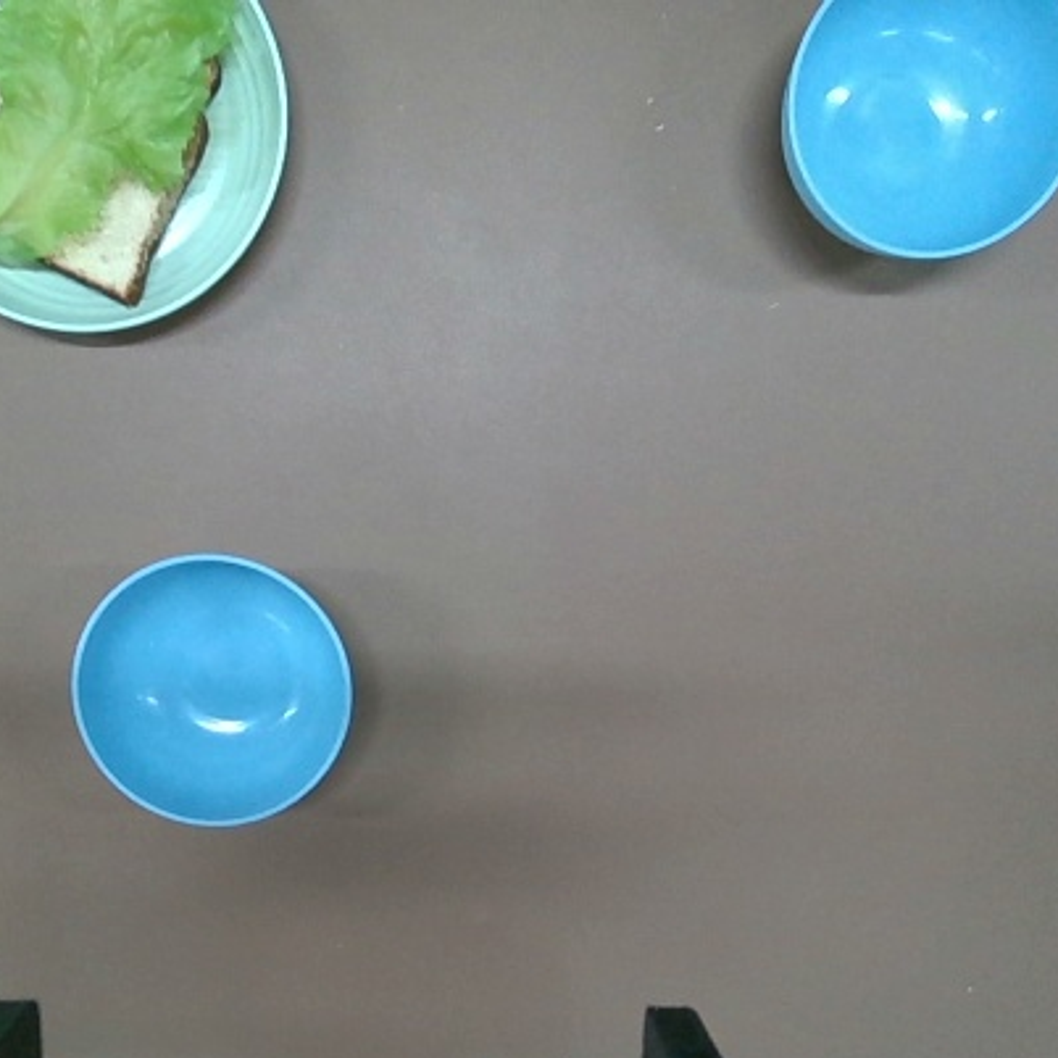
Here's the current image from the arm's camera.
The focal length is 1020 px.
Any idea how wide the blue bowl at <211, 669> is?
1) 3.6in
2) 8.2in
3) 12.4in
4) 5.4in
4) 5.4in
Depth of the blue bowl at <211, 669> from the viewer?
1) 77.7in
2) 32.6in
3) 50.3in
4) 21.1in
4) 21.1in
